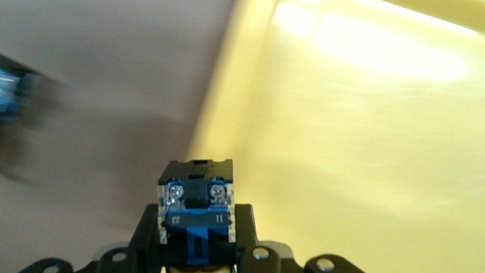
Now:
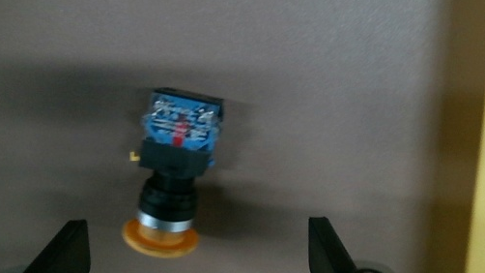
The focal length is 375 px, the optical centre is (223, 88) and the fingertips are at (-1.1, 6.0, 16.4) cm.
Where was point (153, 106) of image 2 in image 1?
out of view
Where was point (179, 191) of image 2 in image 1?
out of view
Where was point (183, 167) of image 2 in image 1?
out of view
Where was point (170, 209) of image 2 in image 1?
out of view
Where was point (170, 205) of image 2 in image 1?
out of view
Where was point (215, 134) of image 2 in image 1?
[11, 97]
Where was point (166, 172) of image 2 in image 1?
out of view
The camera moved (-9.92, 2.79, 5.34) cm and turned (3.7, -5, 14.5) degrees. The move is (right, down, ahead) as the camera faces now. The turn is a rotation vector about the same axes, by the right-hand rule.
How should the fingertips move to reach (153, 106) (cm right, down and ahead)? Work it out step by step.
Match in image 1: out of view, so can't triangulate
Depth ≈ 17.9 cm
Right of the camera = (x - centre x) × depth / focal length = (153 - 223) × 17.9 / 375 = -3.3 cm
Down from the camera = (y - centre y) × depth / focal length = (106 - 88) × 17.9 / 375 = 0.9 cm
Offset = (right, down, depth) - fingertips = (-3.3, 0.9, 17.9) - (-1.1, 6.0, 16.4) = (-2.2, -5.1, 1.5) cm
Between the fingers? no
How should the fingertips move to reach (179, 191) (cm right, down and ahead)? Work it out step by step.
Match in image 1: out of view, so can't triangulate
Depth ≈ 18.5 cm
Right of the camera = (x - centre x) × depth / focal length = (179 - 223) × 18.5 / 375 = -2.2 cm
Down from the camera = (y - centre y) × depth / focal length = (191 - 88) × 18.5 / 375 = 5.1 cm
Offset = (right, down, depth) - fingertips = (-2.2, 5.1, 18.5) - (-1.1, 6.0, 16.4) = (-1.1, -0.9, 2.1) cm
Between the fingers? no
